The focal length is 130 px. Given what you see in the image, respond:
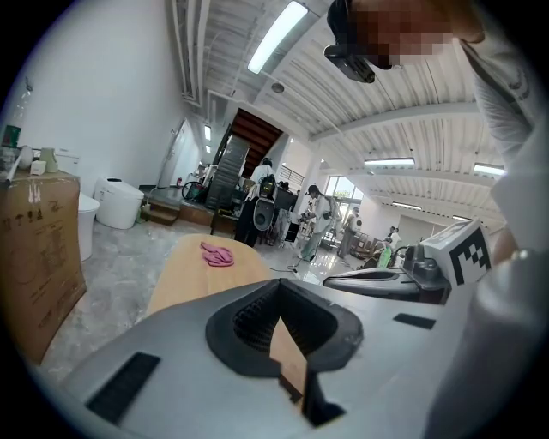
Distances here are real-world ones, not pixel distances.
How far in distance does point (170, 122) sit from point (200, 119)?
4.206 feet

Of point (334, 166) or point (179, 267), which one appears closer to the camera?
point (179, 267)

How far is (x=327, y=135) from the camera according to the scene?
96.30 inches

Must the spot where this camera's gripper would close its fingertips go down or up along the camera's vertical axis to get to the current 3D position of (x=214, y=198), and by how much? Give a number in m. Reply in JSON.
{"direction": "up", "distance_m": 0.429}

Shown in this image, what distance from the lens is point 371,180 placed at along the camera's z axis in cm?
378.2

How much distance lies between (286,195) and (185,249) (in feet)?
9.150

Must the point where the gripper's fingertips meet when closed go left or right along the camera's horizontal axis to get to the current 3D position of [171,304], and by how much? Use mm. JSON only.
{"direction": "left", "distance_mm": 282}

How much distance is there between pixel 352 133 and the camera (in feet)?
7.258

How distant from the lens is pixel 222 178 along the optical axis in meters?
2.466

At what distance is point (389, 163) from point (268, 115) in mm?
2751

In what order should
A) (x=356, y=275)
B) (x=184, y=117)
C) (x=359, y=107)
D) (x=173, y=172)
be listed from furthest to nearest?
(x=173, y=172) → (x=184, y=117) → (x=359, y=107) → (x=356, y=275)

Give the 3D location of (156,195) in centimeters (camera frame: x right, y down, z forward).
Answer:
(-237.4, -43.2, 199.8)

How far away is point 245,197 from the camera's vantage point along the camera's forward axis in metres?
2.079

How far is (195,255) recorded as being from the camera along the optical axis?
0.521 metres

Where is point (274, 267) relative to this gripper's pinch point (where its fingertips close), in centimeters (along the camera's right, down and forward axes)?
(-4.1, 62.2, 155.3)

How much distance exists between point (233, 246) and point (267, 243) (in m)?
1.783

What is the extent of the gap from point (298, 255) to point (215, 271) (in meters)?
2.115

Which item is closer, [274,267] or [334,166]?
[274,267]

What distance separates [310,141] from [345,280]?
341.5 cm

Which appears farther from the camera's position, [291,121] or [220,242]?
[291,121]

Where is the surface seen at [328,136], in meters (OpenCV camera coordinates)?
(1.120, -1.745, 2.438)

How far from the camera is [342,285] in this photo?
129mm

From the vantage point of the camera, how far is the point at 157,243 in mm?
1087

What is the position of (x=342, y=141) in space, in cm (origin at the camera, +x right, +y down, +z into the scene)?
(158.4, -180.0, 264.5)

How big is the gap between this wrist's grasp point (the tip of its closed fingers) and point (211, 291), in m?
0.384

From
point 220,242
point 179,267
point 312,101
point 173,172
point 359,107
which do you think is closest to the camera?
point 179,267

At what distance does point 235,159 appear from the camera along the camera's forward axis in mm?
2506
